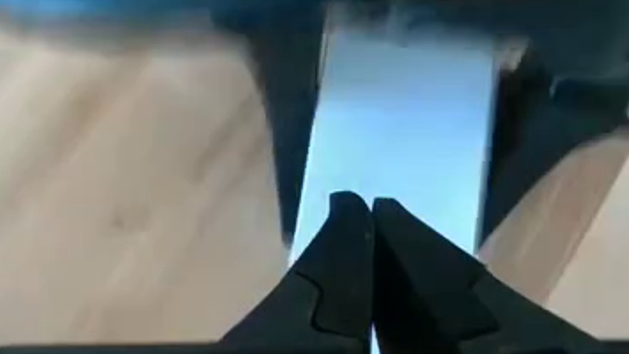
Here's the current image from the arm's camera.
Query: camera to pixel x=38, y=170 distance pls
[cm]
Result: 22
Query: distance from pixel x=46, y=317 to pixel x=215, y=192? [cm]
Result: 7
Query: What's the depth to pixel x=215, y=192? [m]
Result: 0.22
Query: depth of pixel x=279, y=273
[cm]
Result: 21
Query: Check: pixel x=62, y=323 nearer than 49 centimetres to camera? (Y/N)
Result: Y
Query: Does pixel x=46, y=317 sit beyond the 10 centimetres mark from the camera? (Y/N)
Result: Y
